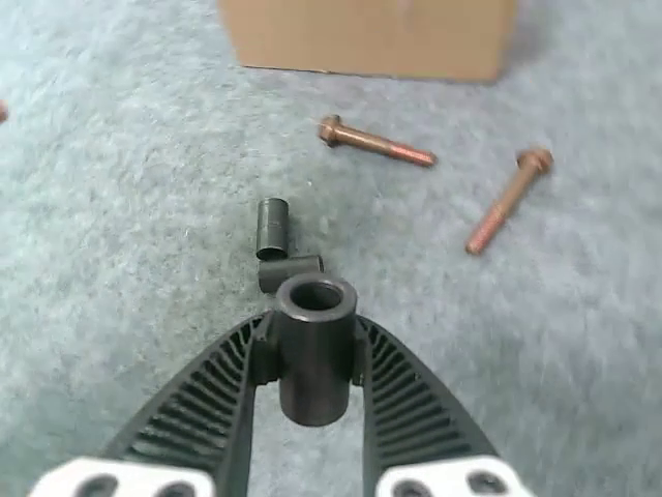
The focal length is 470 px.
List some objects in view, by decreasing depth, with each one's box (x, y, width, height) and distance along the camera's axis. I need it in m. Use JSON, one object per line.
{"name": "rusty metal bolt", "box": [319, 115, 118, 52], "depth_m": 0.295}
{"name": "brown cardboard box", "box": [218, 0, 298, 80], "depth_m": 0.290}
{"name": "rusty metal bolt", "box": [465, 148, 88, 107], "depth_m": 0.268}

